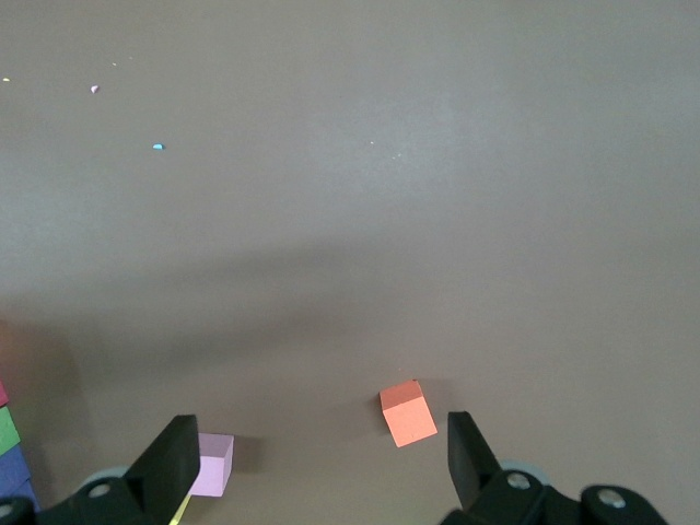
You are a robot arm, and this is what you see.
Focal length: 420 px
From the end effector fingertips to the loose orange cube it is 0.449 meters.
